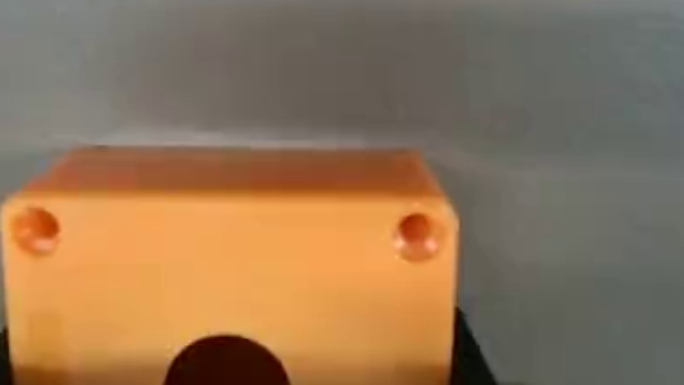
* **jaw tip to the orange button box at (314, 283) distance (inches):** 2.0
